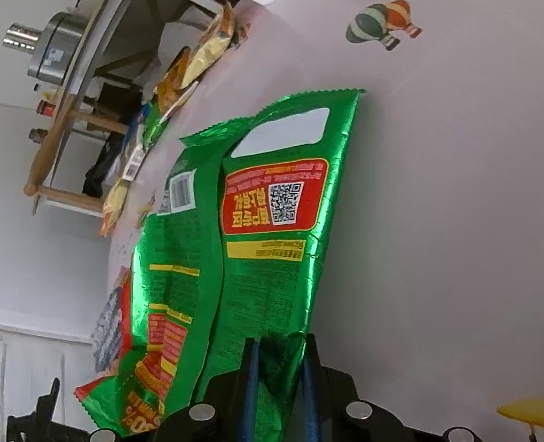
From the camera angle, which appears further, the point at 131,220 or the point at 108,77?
the point at 108,77

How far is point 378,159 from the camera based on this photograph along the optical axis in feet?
0.397

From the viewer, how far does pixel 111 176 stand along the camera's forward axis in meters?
1.430

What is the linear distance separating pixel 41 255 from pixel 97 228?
1.500 ft

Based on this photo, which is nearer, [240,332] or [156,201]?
[240,332]

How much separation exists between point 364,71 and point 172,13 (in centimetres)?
190.8

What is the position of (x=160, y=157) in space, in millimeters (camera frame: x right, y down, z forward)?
(-135, -81, 382)

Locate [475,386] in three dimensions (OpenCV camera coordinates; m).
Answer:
(0.055, 0.043, 0.068)

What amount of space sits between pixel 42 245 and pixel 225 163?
2121mm

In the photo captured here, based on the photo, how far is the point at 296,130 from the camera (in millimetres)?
132

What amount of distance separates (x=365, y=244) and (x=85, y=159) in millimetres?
2321

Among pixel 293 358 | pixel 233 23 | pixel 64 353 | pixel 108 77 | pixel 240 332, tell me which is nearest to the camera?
pixel 293 358

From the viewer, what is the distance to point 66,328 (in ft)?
5.332

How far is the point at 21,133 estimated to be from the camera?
194.4 cm

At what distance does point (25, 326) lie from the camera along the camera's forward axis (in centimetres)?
145.2

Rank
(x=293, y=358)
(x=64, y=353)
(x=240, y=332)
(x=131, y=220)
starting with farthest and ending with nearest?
1. (x=64, y=353)
2. (x=131, y=220)
3. (x=240, y=332)
4. (x=293, y=358)

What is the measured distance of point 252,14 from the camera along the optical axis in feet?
0.989

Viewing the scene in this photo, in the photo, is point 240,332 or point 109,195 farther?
point 109,195

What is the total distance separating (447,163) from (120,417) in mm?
220

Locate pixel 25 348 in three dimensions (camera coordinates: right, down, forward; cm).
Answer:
(-150.4, 69.2, 146.1)

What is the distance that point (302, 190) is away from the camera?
120 millimetres

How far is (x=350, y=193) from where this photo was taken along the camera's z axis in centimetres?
12.8

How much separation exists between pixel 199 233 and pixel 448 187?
11.7cm
